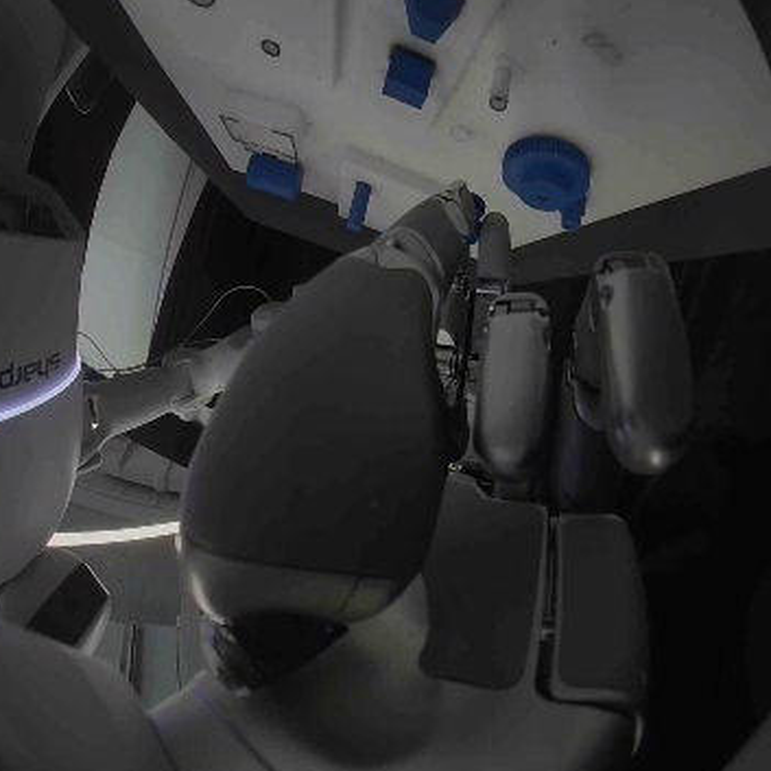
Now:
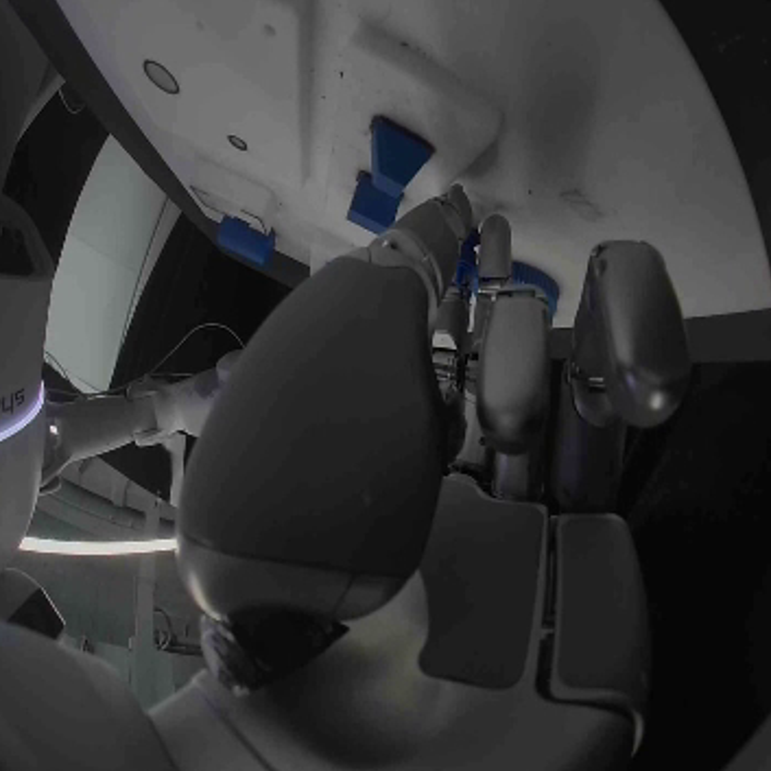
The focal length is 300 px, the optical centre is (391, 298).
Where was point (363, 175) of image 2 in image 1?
[396, 49]
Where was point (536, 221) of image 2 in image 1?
[559, 77]
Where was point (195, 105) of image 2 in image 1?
[230, 15]
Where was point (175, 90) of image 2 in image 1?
[211, 2]
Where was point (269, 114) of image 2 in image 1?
[305, 1]
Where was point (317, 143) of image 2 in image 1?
[350, 31]
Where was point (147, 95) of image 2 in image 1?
[180, 19]
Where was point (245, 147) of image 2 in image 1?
[278, 51]
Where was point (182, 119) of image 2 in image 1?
[214, 35]
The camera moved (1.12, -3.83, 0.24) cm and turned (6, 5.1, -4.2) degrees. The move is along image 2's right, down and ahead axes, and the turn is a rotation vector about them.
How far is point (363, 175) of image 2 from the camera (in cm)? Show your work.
Same point in image 1: (396, 49)
Lens distortion: too large to triangulate
Depth ≈ 13.5 cm
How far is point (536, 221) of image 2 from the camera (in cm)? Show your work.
Same point in image 1: (559, 77)
Lens distortion: too large to triangulate
Depth ≈ 13.1 cm
